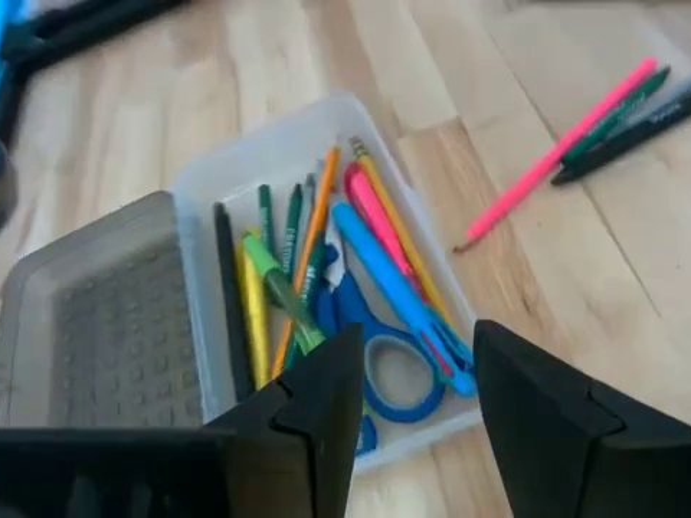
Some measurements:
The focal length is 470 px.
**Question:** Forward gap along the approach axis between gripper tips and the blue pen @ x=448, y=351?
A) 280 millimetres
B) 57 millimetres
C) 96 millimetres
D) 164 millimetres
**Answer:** C)

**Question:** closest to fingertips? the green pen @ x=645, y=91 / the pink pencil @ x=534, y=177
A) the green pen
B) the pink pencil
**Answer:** B)

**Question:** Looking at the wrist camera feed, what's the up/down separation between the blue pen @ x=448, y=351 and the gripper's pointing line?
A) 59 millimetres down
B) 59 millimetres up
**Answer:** A)

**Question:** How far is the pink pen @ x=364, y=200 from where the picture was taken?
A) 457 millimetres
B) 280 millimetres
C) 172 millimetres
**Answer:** B)

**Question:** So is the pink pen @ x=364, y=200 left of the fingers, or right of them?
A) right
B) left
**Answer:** B)

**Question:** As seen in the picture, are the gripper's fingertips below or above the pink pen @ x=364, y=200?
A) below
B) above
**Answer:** A)

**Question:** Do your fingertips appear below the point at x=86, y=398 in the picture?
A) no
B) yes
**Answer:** A)

